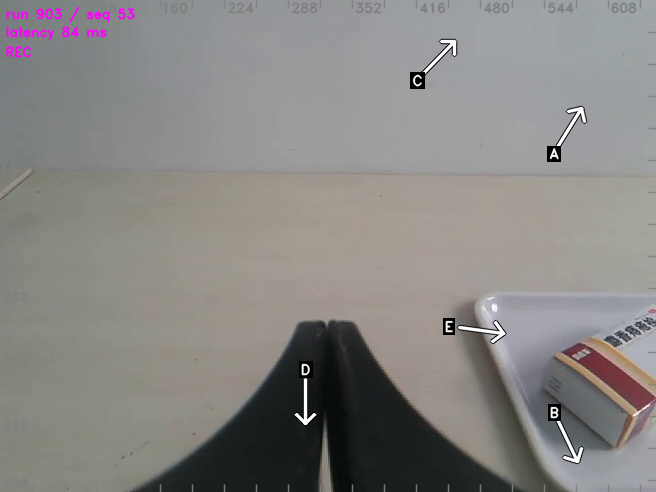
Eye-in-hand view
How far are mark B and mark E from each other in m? Straight line: 0.117 meters.
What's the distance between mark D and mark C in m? Roughly 0.610 meters in a straight line.
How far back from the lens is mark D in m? It's 0.075 meters away.
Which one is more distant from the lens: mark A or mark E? That's mark A.
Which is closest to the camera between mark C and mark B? Mark B is nearer.
